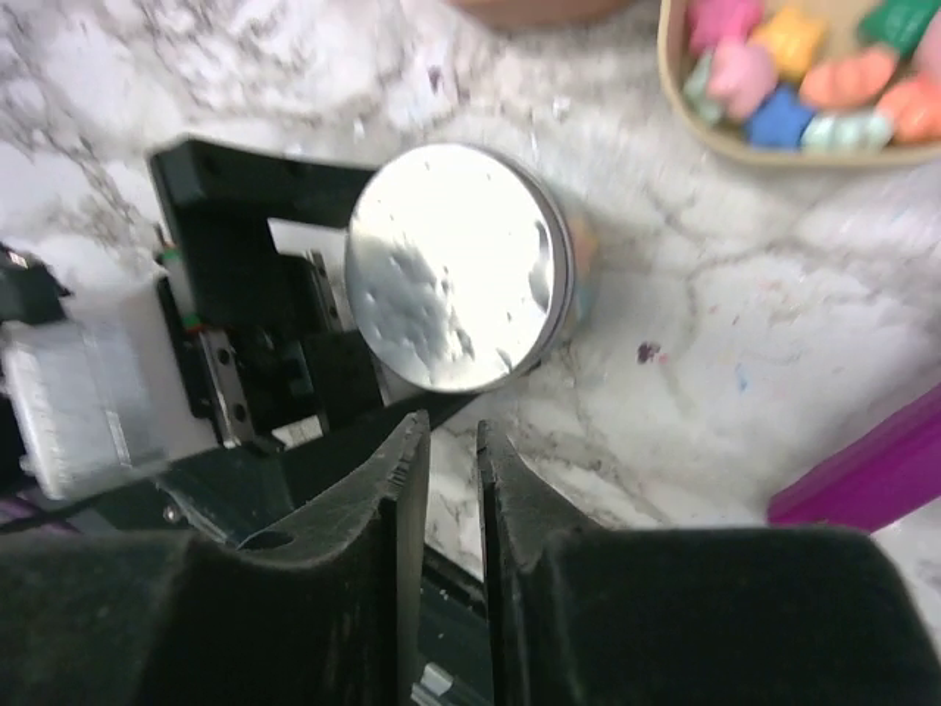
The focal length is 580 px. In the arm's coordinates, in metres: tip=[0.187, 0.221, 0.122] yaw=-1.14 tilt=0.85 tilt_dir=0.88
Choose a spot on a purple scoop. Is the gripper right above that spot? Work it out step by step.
Purple scoop: pixel (884, 477)
Spot straight below the gripper: (579, 371)
Error right in the image ≈ 0.107 m
Error up in the image ≈ -0.024 m
Image right, in the arm's axes = (cos(yaw), sin(yaw)) = (cos(-1.14), sin(-1.14)) = (0.418, -0.909)
Image up, in the arm's axes = (-sin(yaw), cos(yaw)) = (0.909, 0.418)
Move = error right × image right + error up × image up = 0.107 × (0.418, -0.909) + (-0.024) × (0.909, 0.418) = (0.023, -0.107) m
Goal = tip + move = (0.187, 0.221) + (0.023, -0.107) = (0.210, 0.114) m
Distance to move = √(0.023² + (-0.107)²) = 0.109 m
Lined up (within 0.02 m)? 0.109 ≥ 0.02, so no
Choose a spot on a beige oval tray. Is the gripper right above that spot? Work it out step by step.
Beige oval tray: pixel (674, 30)
Spot straight below the gripper: (579, 371)
Error right in the image ≈ 0.042 m
Error up in the image ≈ 0.117 m
Image right, in the arm's axes = (cos(yaw), sin(yaw)) = (cos(-1.14), sin(-1.14)) = (0.418, -0.909)
Image up, in the arm's axes = (-sin(yaw), cos(yaw)) = (0.909, 0.418)
Move = error right × image right + error up × image up = 0.042 × (0.418, -0.909) + 0.117 × (0.909, 0.418) = (0.124, 0.011) m
Goal = tip + move = (0.187, 0.221) + (0.124, 0.011) = (0.311, 0.232) m
Distance to move = √(0.124² + 0.011²) = 0.124 m
Lined up (within 0.02 m)? 0.124 ≥ 0.02, so no
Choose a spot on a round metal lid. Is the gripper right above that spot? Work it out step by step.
Round metal lid: pixel (456, 256)
Spot straight below the gripper: (579, 371)
Error right in the image ≈ -0.021 m
Error up in the image ≈ 0.047 m
Image right, in the arm's axes = (cos(yaw), sin(yaw)) = (cos(-1.14), sin(-1.14)) = (0.418, -0.909)
Image up, in the arm's axes = (-sin(yaw), cos(yaw)) = (0.909, 0.418)
Move = error right × image right + error up × image up = -0.021 × (0.418, -0.909) + 0.047 × (0.909, 0.418) = (0.034, 0.039) m
Goal = tip + move = (0.187, 0.221) + (0.034, 0.039) = (0.221, 0.260) m
Distance to move = √(0.034² + 0.039²) = 0.052 m
Lined up (within 0.02 m)? 0.052 ≥ 0.02, so no
